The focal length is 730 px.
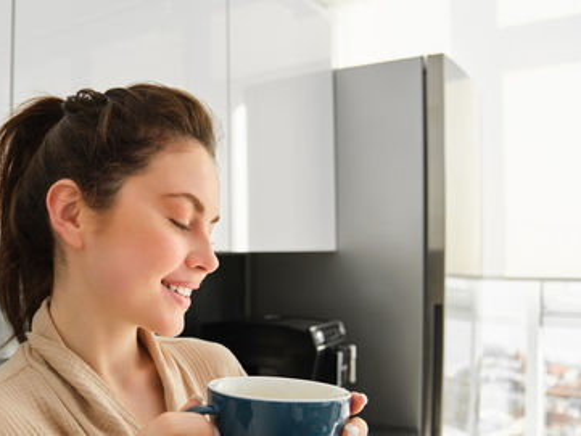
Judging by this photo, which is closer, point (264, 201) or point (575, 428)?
point (264, 201)

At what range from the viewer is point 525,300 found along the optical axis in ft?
8.97

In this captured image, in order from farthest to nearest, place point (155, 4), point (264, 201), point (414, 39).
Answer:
point (414, 39) > point (264, 201) > point (155, 4)

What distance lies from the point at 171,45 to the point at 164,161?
0.81 meters

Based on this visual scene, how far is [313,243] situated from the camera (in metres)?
2.13

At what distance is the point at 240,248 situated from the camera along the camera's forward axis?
177 centimetres

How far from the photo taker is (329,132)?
2258mm

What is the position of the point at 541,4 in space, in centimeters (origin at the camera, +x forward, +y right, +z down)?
(253, 82, -71)

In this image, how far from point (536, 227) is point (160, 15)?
1.55 meters

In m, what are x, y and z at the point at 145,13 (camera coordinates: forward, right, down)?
(1.44, -0.29, -0.41)

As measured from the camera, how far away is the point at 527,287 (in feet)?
8.98

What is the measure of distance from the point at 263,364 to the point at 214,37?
0.86 m

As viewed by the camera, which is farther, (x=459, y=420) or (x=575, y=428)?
(x=575, y=428)

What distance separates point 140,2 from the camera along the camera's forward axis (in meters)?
1.43

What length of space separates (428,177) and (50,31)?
4.11 feet

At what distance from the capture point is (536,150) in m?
2.53

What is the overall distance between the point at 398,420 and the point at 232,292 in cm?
63

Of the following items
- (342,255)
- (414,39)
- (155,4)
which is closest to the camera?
(155,4)

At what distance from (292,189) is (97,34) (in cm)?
86

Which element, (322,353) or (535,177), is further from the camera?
(535,177)

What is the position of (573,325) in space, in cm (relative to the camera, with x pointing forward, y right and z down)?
(270, 98, 38)

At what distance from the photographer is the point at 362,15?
2666 mm

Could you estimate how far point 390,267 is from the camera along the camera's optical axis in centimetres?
217
